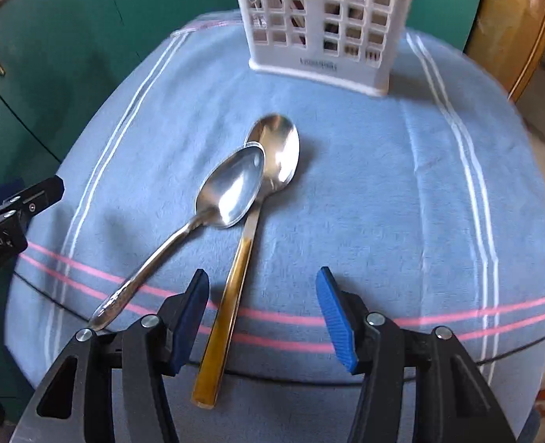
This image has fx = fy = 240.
Am I right that the spot at pixel (247,235) is closer to the camera than the spot at pixel (76,102), or not? Write 1 for yes and 0 for no.
1
If I'm looking through this camera, how far away is the spot at pixel (257,201)? I need it in cm. Leave out the unit.
14.4
I want to know how far the spot at pixel (115,227) is from the camera. I need it in cm. Leave out the unit.
14.4
how far the spot at pixel (76,102) from the spot at pixel (257,201)
I need it in cm. Leave out the unit.
57.6
Work out how far the spot at pixel (314,388) is from the camera's viewpoint. I need it in cm. Leave out the unit.
10.3
